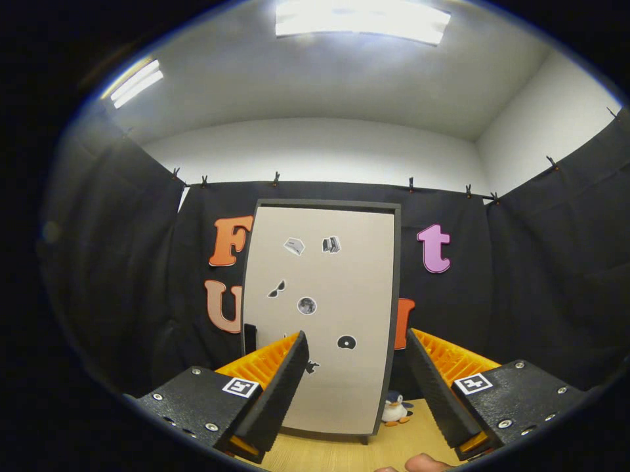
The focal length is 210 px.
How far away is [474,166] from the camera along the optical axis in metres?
1.442

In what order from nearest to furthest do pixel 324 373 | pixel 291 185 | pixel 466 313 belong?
pixel 324 373 < pixel 466 313 < pixel 291 185

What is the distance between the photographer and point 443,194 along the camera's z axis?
1.029 meters

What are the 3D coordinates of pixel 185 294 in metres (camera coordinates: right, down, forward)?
(-0.743, 0.351, 1.002)

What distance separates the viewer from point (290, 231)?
531 millimetres

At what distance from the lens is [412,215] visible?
1.003 meters

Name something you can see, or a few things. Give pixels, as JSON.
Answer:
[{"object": "small penguin toy", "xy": [396, 408]}, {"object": "light wooden floor", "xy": [352, 453]}]

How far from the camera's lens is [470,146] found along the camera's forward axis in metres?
1.529

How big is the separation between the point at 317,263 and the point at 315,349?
229 millimetres

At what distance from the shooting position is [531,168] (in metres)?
0.821

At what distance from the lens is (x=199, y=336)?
3.010 ft

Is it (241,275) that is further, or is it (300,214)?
(241,275)

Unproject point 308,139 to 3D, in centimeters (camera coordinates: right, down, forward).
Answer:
(-9.3, -91.2, 163.3)

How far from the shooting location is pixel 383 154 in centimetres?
152.8

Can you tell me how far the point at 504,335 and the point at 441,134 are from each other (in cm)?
200.9

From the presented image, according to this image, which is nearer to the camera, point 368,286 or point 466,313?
point 368,286

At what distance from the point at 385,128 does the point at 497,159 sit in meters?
1.056

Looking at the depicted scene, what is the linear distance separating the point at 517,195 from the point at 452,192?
40.0 cm
